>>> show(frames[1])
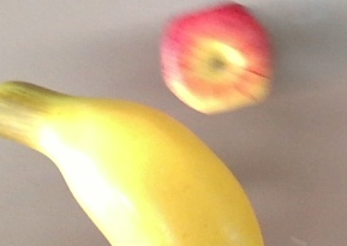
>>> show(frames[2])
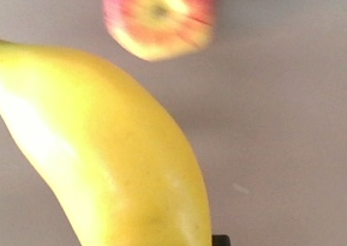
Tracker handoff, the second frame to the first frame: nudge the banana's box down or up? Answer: down
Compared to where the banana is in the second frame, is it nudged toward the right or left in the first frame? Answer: right
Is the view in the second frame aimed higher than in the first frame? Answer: no
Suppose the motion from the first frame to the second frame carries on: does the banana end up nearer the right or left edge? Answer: left
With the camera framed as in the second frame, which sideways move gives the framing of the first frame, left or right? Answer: left
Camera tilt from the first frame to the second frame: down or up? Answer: down
